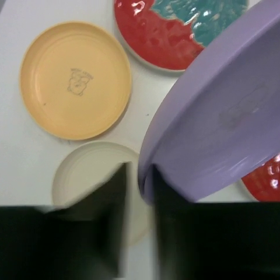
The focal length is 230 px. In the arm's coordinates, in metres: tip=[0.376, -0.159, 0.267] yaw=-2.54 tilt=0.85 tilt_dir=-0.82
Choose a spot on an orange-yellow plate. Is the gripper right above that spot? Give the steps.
Orange-yellow plate: at (75, 78)
Going straight down, the gripper lands at: (139, 168)
Offset right in the picture ≈ -0.165 m
Offset up in the picture ≈ 0.120 m
Picture right, in the arm's axes = (cos(yaw), sin(yaw)) = (cos(-2.54), sin(-2.54)) = (-0.824, -0.566)
Picture up, in the arm's axes = (-sin(yaw), cos(yaw)) = (0.566, -0.824)
Move = offset right * picture right + offset up * picture up = -0.165 * (-0.824, -0.566) + 0.120 * (0.566, -0.824) = (0.204, -0.005) m
Target = tip + move = (0.376, -0.159) + (0.204, -0.005) = (0.580, -0.164) m
Length of the move = sqrt(0.204^2 + (-0.005)^2) = 0.204 m
Lined up (within 0.02 m)? 0.204 >= 0.02, so no
